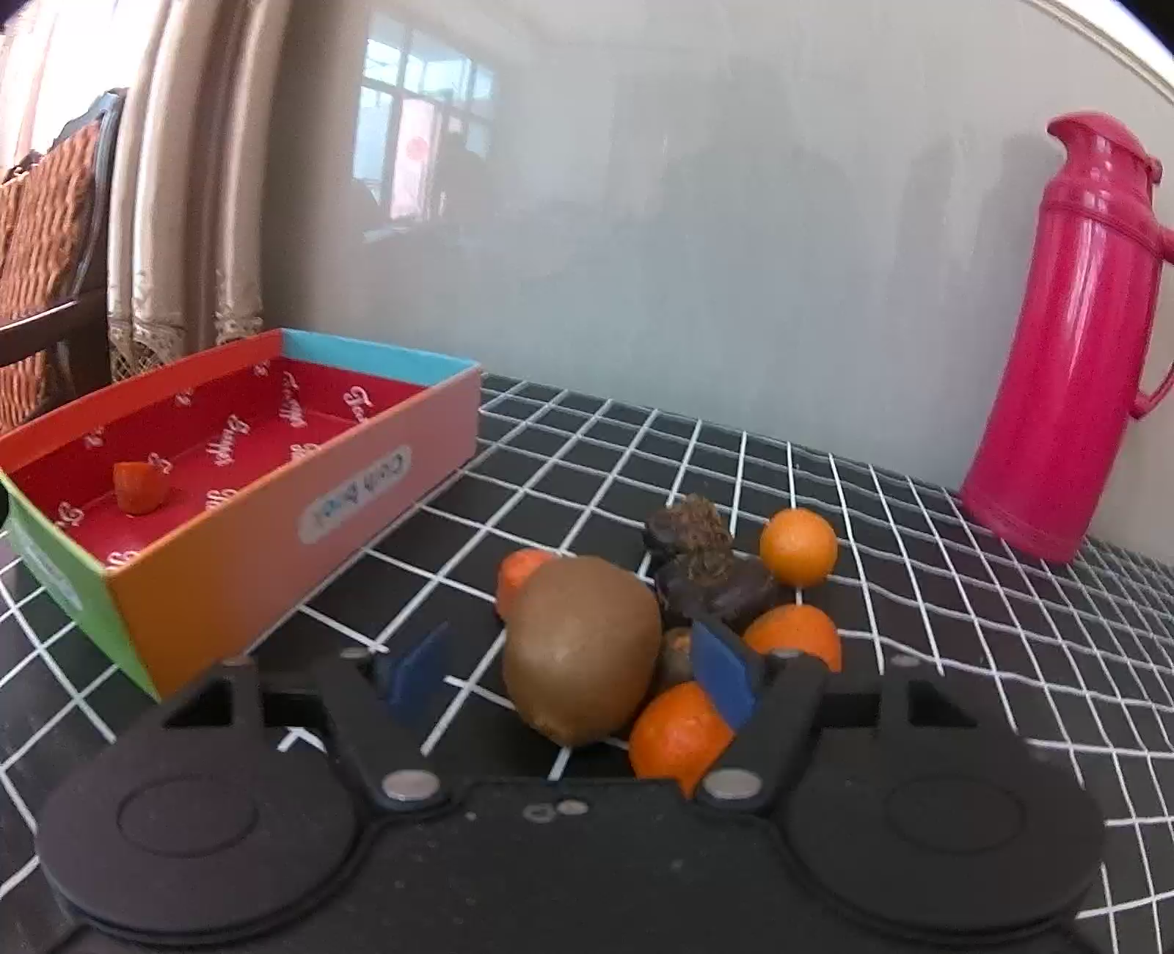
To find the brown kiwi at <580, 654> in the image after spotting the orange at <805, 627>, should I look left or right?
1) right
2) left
2)
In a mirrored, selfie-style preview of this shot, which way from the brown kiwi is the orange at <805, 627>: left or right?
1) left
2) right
1)
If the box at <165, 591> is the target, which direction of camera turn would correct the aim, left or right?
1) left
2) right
1)
